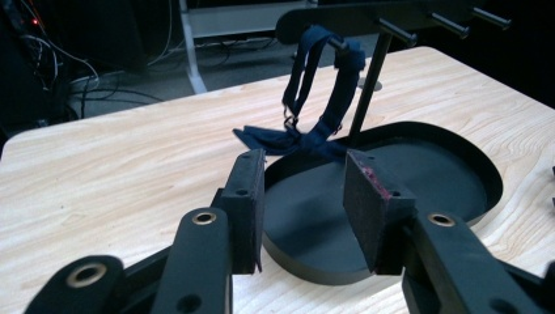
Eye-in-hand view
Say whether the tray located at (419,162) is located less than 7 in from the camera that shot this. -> No
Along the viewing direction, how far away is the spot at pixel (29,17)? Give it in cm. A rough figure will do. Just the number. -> 139
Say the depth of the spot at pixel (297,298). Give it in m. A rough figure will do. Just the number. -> 0.25
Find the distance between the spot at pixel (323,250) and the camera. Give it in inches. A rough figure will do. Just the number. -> 11
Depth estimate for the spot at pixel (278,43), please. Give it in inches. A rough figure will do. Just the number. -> 81
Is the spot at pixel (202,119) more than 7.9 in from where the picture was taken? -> Yes
